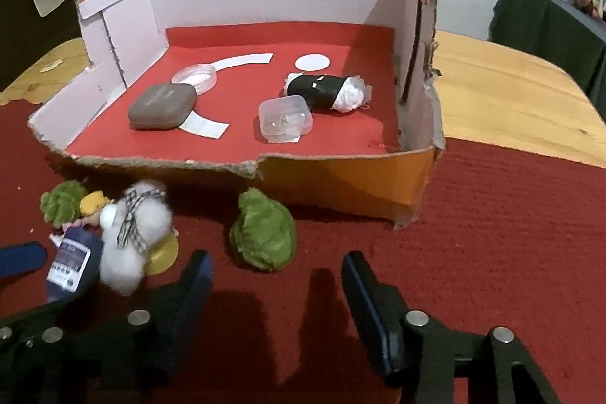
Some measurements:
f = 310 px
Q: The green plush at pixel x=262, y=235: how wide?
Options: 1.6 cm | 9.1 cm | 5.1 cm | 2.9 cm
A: 2.9 cm
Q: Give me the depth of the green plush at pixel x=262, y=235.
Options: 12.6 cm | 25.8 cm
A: 12.6 cm
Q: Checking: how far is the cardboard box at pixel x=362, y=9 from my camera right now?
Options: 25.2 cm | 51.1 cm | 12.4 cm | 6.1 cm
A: 25.2 cm
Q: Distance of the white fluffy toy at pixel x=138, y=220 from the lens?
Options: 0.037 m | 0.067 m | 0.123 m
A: 0.123 m
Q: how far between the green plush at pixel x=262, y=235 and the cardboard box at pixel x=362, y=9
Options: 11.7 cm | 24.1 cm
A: 24.1 cm
